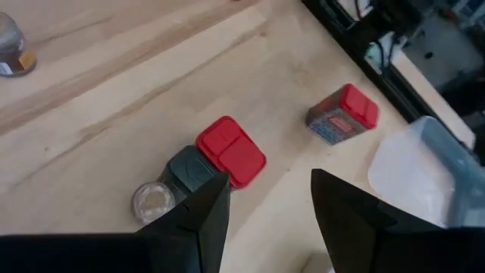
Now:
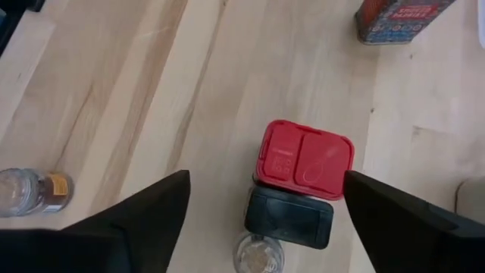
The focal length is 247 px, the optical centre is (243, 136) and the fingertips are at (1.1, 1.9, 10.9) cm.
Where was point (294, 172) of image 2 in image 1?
[220, 153]
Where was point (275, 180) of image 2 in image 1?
[207, 150]
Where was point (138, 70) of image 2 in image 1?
[152, 35]
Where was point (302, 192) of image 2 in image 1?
[219, 169]
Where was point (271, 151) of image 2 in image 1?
[214, 132]
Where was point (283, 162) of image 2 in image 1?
[217, 143]
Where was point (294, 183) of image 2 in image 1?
[217, 160]
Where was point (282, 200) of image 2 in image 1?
[202, 164]
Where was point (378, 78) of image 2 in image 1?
[303, 154]
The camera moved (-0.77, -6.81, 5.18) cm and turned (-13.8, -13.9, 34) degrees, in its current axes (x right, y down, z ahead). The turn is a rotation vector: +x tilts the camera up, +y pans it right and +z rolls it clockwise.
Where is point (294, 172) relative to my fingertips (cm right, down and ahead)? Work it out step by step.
Same point in image 1: (220, 153)
Lens distortion: small
With the camera's turn undone = (220, 153) rotated by (13.8, 13.9, -34) degrees = (273, 89)
Parallax in y = 89 - 172 = -83 px
Pixels from centre = 89 - 136 = -47 px
Depth = (focal length * move down - pixels from centre * move ahead) / parallax = (247 * (-6.81) - (-47) * 5.18) / (-83) = (-1682.07 - (-243.46)) / (-83) = -1438.61 / (-83) = 17.3 cm
Right of the camera = (x - centre x) * depth / focal length = (294 - 243) * 17.3 / 247 = 3.6 cm
Down from the camera = (y - centre y) * depth / focal length = (172 - 136) * 17.3 / 247 = 2.5 cm
From the fingertips = (right, down, depth) - fingertips = (3.6, 2.5, 17.3) - (1.1, 1.9, 10.9) = (2.5, 0.6, 6.4) cm
If I closed now, would that point be between the fingertips? no
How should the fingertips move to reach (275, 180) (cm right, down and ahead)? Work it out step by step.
Same point in image 1: (207, 150)
Lens distortion: small
With the camera's turn undone = (207, 150) rotated by (13.8, 13.9, -34) degrees = (261, 94)
Parallax in y = 94 - 180 = -86 px
Pixels from centre = 94 - 136 = -42 px
Depth = (focal length * move down - pixels from centre * move ahead) / parallax = (247 * (-6.81) - (-42) * 5.18) / (-86) = (-1682.07 - (-217.56)) / (-86) = -1464.51 / (-86) = 17.0 cm
Right of the camera = (x - centre x) * depth / focal length = (275 - 243) * 17.0 / 247 = 2.2 cm
Down from the camera = (y - centre y) * depth / focal length = (180 - 136) * 17.0 / 247 = 3.0 cm
From the fingertips = (right, down, depth) - fingertips = (2.2, 3.0, 17.0) - (1.1, 1.9, 10.9) = (1.1, 1.1, 6.1) cm
If I closed now, would that point be between the fingertips? no
